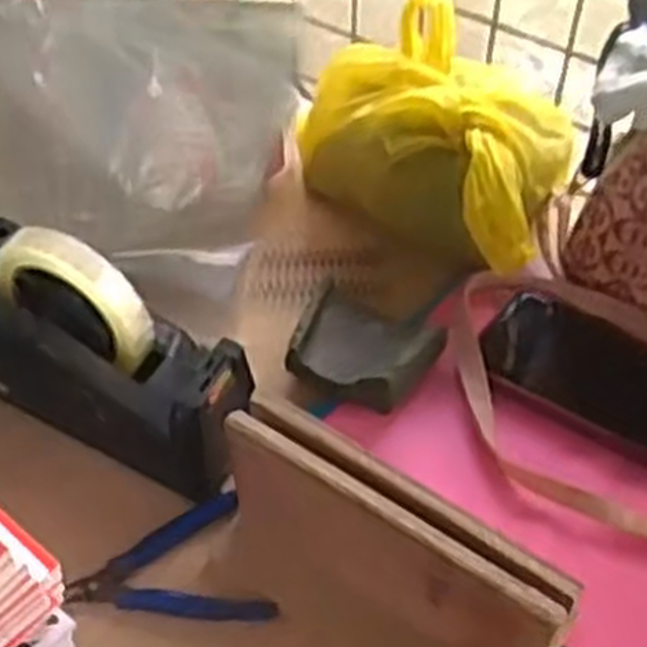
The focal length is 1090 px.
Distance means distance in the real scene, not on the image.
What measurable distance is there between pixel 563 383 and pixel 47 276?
0.42m

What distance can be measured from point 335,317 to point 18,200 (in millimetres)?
259

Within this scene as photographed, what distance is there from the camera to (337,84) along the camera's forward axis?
31.92 inches

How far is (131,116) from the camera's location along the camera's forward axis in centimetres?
82.5

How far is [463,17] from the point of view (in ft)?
2.66

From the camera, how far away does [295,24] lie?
89.6 centimetres

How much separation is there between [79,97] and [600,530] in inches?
19.41

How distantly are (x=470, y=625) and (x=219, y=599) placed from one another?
147 mm

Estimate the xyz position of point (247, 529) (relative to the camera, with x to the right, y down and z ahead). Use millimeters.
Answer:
(-46, 124, 647)

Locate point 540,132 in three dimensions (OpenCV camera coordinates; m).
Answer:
(0.144, -0.126, 0.779)

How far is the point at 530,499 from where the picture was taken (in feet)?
2.19

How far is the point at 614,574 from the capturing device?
0.63 metres

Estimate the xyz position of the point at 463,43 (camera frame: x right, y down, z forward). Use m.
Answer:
(0.097, -0.196, 0.826)

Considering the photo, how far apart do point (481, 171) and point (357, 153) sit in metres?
0.09

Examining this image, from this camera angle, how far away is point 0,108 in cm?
85.5

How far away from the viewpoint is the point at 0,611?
41.3cm

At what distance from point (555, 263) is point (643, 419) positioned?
5.56 inches

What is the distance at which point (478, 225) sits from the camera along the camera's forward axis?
727 mm
